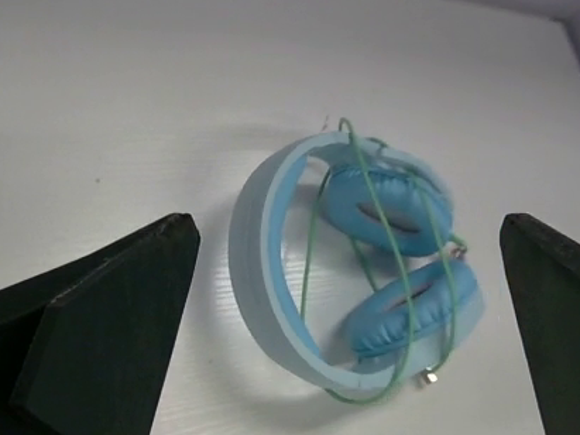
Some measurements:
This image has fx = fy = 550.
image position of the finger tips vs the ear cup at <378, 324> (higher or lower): Higher.
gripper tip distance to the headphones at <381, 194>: 272mm.
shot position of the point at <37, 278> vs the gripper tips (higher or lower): Lower.
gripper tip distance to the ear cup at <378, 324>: 256mm.
